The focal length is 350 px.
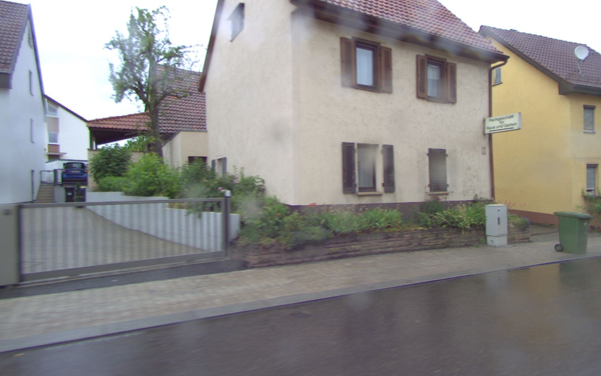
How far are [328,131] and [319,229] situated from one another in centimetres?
253

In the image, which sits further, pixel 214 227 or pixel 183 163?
pixel 183 163

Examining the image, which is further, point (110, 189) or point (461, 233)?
point (110, 189)

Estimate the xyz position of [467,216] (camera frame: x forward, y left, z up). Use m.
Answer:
(10.26, -4.81, -0.80)

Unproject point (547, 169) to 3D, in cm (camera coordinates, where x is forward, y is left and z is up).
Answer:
(1575, -1079, 75)

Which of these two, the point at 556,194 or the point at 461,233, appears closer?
the point at 461,233

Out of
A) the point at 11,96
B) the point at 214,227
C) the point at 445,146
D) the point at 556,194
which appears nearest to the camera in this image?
the point at 214,227

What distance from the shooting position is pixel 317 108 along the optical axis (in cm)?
873

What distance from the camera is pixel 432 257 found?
27.0ft

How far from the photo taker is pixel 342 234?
805 cm

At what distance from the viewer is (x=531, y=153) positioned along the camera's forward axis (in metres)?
16.4

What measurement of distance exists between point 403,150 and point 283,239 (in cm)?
495

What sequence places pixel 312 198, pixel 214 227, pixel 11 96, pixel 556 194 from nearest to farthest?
pixel 214 227, pixel 312 198, pixel 556 194, pixel 11 96

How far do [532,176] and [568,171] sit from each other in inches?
49.0

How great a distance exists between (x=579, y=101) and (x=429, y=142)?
9548 mm

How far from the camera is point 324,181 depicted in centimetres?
881

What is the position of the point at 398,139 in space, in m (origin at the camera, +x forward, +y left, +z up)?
(10.17, -2.81, 1.33)

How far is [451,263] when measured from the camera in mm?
7661

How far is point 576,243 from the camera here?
31.7 ft

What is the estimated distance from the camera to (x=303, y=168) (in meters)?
8.48

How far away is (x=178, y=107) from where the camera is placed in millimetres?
20697

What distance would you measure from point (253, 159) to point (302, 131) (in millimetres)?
2272

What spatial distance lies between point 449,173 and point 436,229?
2.44 meters
